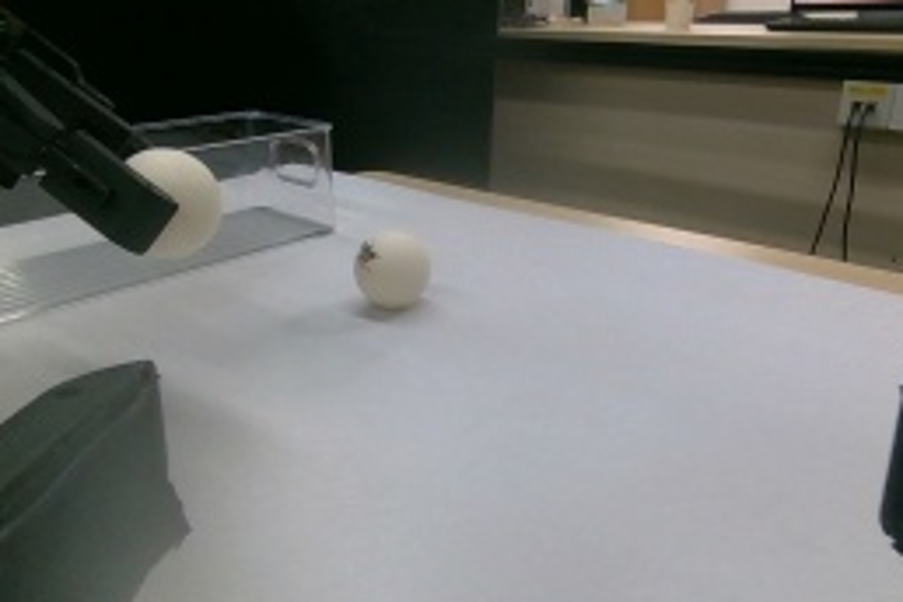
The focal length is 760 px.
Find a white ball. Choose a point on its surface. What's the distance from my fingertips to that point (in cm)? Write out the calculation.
Where the fingertips would meet: pixel (513, 383), depth: about 11.2 cm
White ball: pixel (390, 257), depth: about 37.8 cm
Forward = object depth - fingertip depth = 37.8 - 11.2 = 26.6 cm
Right of the fingertips: about -4.0 cm
Down from the fingertips: about -4.7 cm
Straight-line distance = sqrt(forward^2 + right^2 + down^2) = sqrt(26.6^2 + (-4.0)^2 + (-4.7)^2) = 27.3 cm
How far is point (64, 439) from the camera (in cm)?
6.8
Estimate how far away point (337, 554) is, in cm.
22.4
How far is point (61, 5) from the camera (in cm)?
82.2
